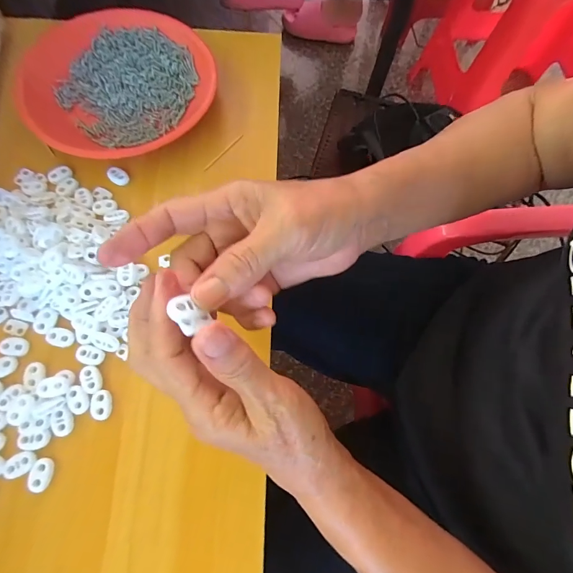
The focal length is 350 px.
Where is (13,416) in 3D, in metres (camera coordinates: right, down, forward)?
(-0.205, 0.098, 0.262)

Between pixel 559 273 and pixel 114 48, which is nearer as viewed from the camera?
pixel 559 273

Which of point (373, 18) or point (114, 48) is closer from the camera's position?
point (114, 48)

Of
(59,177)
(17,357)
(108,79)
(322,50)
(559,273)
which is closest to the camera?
(559,273)

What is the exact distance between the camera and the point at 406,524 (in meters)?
0.225

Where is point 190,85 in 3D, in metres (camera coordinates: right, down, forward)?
(-0.104, -0.218, 0.386)

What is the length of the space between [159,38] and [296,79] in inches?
32.72

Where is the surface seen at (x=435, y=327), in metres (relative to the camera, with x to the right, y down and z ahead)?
(0.166, 0.046, 0.394)

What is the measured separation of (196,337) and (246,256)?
4.9 centimetres

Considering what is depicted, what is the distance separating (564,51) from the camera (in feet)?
3.248

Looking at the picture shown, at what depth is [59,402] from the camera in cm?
27.2

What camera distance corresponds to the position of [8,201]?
327 millimetres

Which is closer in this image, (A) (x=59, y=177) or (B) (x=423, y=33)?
(A) (x=59, y=177)

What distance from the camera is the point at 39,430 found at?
266 mm

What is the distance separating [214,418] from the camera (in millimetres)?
185

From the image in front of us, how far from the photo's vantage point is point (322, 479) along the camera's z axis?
203mm

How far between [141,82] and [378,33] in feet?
3.598

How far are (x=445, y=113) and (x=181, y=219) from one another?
583 mm

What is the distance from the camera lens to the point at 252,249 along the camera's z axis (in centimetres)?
18.8

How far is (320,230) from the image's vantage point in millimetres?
195

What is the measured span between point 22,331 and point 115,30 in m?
0.341

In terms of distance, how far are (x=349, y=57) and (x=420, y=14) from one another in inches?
9.01

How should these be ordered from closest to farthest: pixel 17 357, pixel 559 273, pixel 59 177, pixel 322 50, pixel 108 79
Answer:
pixel 559 273
pixel 17 357
pixel 59 177
pixel 108 79
pixel 322 50
